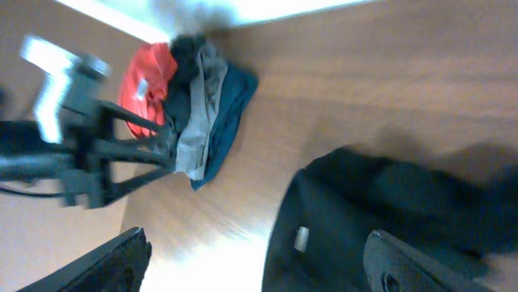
If the end effector travels 20 centimeters straight along where it's pointed, does it stop short of the black garment @ (357, 194)? -> nope
Estimate the left/right move needed to align the gripper with the black garment @ (357, 194). -> Looks like 10.9 centimeters to the right.
